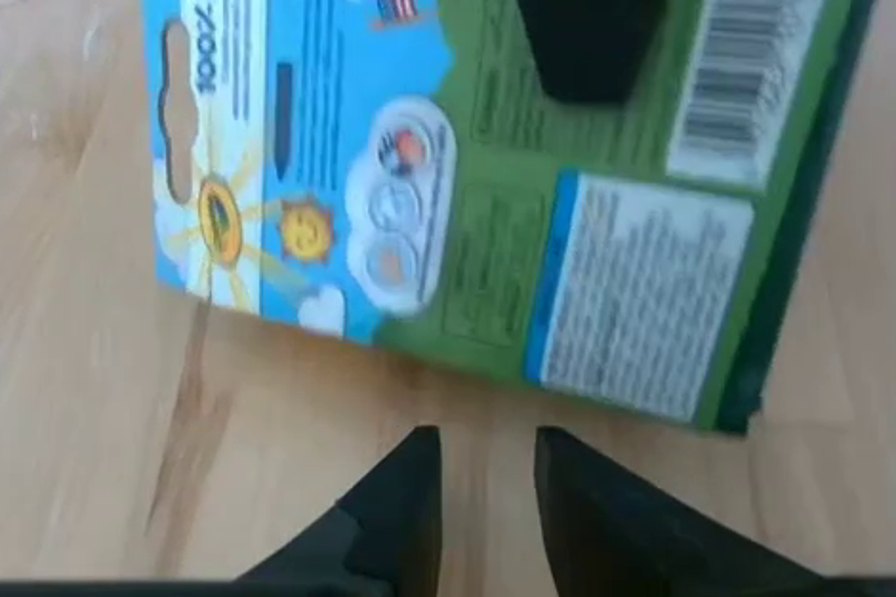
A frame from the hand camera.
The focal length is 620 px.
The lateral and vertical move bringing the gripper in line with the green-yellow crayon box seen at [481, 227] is 0.1 inches to the left and 1.6 inches up.
